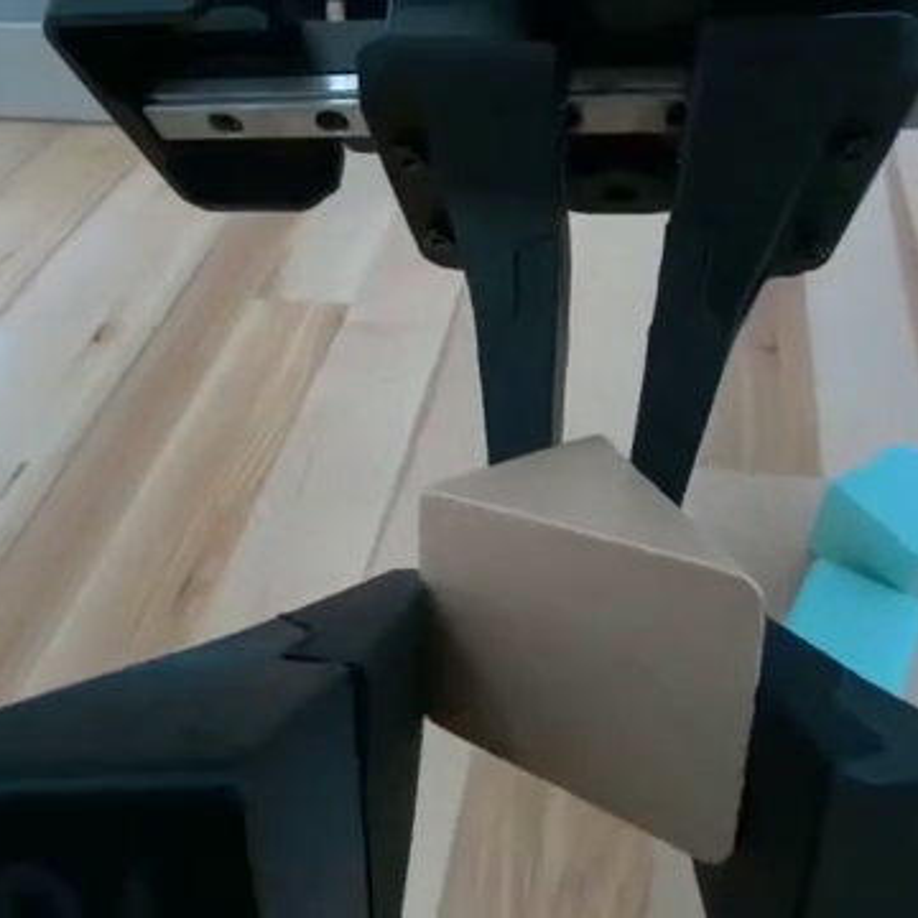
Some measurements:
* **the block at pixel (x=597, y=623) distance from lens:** 8.1 cm
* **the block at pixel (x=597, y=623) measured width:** 3.8 cm
